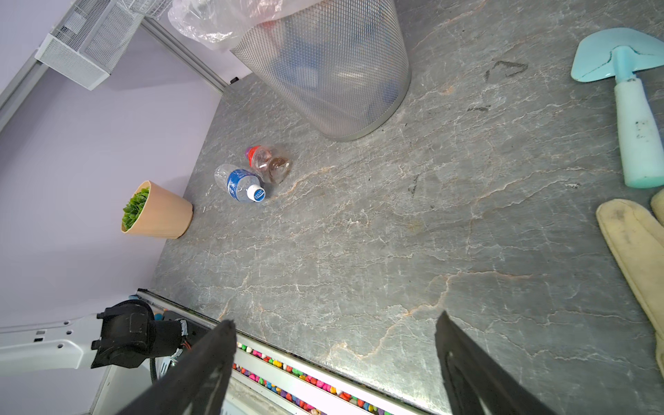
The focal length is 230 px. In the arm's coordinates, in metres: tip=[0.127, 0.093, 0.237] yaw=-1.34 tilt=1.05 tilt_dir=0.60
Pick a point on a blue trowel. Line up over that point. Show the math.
Blue trowel: pixel (602, 64)
Spot straight below the gripper: (440, 327)
Error right in the picture ~ 0.218 m
Error up in the picture ~ 0.234 m
Picture right, in the arm's axes = (cos(yaw), sin(yaw)) = (cos(-1.34), sin(-1.34)) = (0.229, -0.973)
Picture up, in the arm's axes = (-sin(yaw), cos(yaw)) = (0.973, 0.229)
Move = error right * picture right + error up * picture up = 0.218 * (0.229, -0.973) + 0.234 * (0.973, 0.229) = (0.278, -0.159) m
Goal = tip + move = (0.127, 0.093) + (0.278, -0.159) = (0.405, -0.066) m
Distance to move = sqrt(0.278**2 + (-0.159)**2) = 0.320 m
Lined up already (within 0.02 m)? 0.320 >= 0.02, so no
